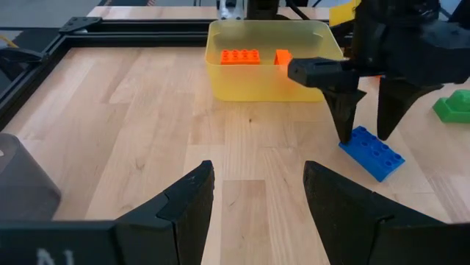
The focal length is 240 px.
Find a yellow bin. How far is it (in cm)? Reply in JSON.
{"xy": [244, 82], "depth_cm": 32.0}
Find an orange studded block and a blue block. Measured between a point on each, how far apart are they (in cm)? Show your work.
Orange studded block: pixel (245, 56), depth ≈ 38.0 cm
Blue block: pixel (372, 154), depth ≈ 26.6 cm
Gap in the image plane ≈ 20.3 cm
Depth gap = 38.0 - 26.6 = 11.4 cm
Distance = √(gap in the image plane² + depth gap²) = √(20.3² + 11.4²) = 23.3 cm
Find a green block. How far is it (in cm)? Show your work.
Location: (451, 107)
Edge pixels: (451, 96), (451, 121)
Apparent span = 121 - 96 = 25 px
True span ≈ 3.5 cm
Depth = focal length × true span / apparent span = 240 × 3.5 / 25 = 33.6 cm
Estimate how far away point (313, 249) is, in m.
0.221
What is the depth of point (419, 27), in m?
0.191
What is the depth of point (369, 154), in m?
0.268
